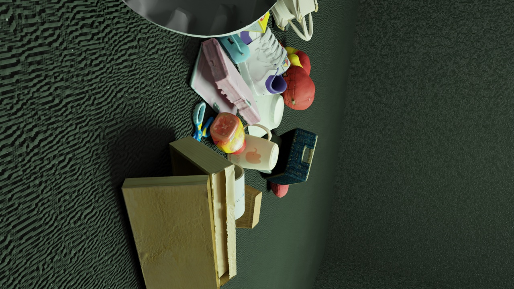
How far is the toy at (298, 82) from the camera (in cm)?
107.0
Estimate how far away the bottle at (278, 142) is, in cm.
107.0
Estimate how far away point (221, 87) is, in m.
0.706
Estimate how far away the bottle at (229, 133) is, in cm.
77.9
